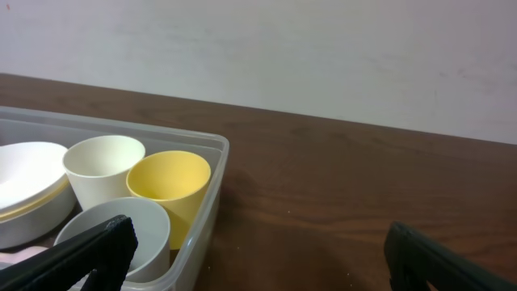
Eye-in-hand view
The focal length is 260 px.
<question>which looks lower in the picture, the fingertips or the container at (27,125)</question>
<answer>the fingertips</answer>
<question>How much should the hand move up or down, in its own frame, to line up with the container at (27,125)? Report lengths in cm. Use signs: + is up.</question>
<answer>-3.5</answer>
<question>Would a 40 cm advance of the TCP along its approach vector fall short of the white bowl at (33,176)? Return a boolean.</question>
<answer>false</answer>
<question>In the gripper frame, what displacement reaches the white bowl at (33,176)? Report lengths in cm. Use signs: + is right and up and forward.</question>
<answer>[-23.8, -7.5, 16.3]</answer>
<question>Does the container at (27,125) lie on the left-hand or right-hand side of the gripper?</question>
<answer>left</answer>
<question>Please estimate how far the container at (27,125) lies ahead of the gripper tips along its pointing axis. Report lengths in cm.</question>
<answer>21.3</answer>
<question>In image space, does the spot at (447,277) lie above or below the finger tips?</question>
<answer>below</answer>
